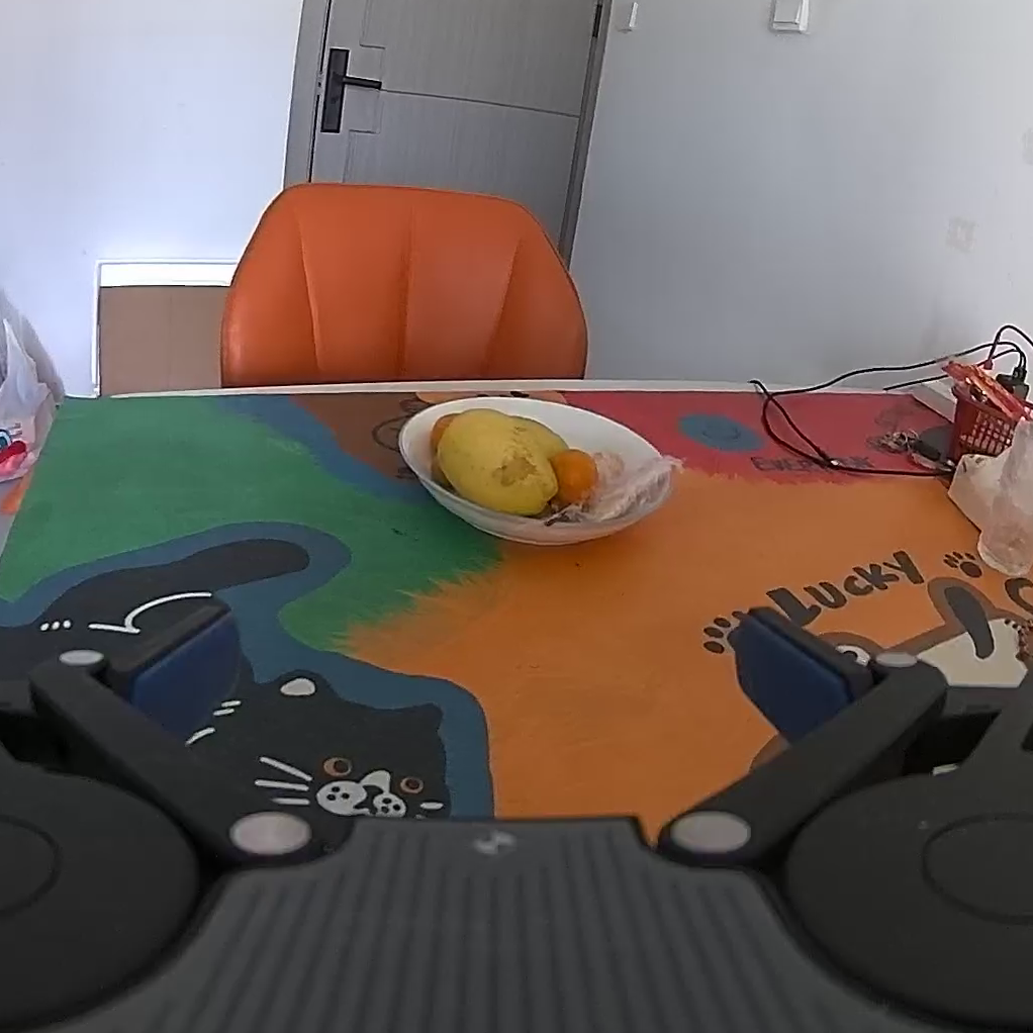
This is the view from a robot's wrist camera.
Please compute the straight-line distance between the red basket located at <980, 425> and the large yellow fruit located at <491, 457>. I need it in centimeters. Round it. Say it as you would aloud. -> Sixty-four centimetres.
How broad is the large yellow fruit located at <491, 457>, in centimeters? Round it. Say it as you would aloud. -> Eight centimetres.
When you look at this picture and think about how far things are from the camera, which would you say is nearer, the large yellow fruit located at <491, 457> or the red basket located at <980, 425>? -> The large yellow fruit.
